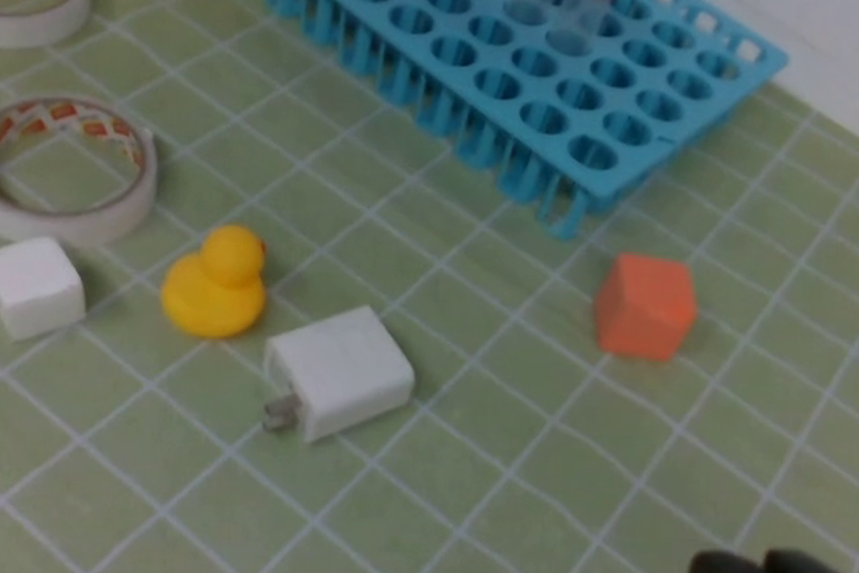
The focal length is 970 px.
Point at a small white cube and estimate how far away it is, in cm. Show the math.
Position in the image: (33, 284)
Opposite edges: (20, 242), (49, 331)
Apparent span = √((49 − 20)² + (331 − 242)²) = 94 px
Actual span ≈ 4.2 cm
Depth = focal length × actual span / apparent span = 970 × 4.2 / 94 = 43.3 cm
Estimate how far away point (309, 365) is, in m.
0.427
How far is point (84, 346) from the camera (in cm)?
44.5
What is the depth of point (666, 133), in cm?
53.4
